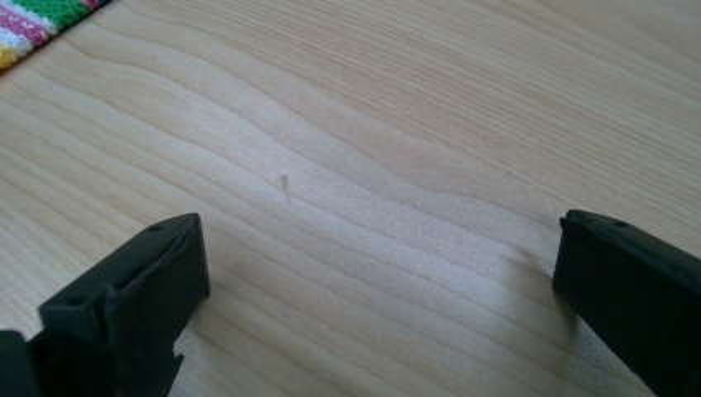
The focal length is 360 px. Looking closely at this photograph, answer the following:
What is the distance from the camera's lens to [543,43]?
14.2cm

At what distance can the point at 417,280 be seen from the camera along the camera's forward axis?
102 millimetres

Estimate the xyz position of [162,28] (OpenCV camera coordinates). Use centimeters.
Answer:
(-7.5, -6.8, 14.3)

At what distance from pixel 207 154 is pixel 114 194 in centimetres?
3.0

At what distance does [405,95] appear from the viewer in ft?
0.425

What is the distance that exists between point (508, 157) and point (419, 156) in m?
0.030

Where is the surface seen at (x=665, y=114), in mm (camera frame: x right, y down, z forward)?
(112, -30, 127)

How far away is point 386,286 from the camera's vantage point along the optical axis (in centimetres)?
10.1

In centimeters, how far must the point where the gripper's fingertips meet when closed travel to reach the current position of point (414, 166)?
2.1

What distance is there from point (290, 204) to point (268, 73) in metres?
0.054

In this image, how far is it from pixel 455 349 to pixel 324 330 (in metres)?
0.035

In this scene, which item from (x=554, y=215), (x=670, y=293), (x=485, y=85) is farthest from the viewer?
(x=485, y=85)

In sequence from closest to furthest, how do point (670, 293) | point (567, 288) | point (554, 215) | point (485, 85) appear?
point (670, 293)
point (567, 288)
point (554, 215)
point (485, 85)

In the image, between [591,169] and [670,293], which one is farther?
[591,169]

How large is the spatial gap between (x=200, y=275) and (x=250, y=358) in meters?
0.028

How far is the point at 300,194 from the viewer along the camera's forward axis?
0.112 meters

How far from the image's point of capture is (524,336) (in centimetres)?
9.6

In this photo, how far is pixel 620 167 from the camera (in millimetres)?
118

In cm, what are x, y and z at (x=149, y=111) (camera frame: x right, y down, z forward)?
(-7.0, -3.0, 12.6)

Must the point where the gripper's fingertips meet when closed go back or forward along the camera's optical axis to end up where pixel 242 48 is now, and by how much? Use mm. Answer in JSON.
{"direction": "forward", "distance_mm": 27}

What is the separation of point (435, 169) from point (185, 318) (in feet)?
0.270

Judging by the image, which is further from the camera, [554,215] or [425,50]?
[425,50]

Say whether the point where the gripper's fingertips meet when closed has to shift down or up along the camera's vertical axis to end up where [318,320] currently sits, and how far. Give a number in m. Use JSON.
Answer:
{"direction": "down", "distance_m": 0.026}

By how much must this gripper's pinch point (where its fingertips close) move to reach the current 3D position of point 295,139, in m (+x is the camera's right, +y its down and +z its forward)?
(-0.027, -0.026, 0.009)

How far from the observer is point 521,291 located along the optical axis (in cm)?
10.1

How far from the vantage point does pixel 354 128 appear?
12.3cm

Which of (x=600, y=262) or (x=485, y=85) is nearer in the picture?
(x=600, y=262)
